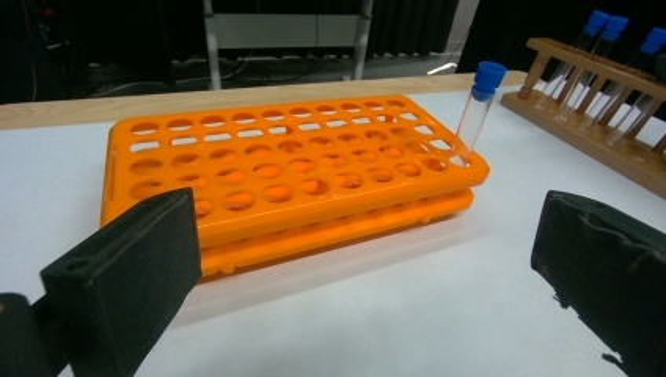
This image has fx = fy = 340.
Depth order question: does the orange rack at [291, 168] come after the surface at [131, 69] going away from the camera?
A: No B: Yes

A

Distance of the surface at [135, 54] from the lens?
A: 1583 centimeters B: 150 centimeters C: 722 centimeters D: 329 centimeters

B

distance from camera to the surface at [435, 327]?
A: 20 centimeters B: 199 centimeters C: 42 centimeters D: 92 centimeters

A

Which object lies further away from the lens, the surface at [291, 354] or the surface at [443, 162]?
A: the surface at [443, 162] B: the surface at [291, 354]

A

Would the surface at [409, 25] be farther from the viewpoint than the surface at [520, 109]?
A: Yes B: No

A

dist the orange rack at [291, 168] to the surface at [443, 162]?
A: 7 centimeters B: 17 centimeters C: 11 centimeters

C

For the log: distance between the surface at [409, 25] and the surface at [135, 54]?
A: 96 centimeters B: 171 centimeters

B

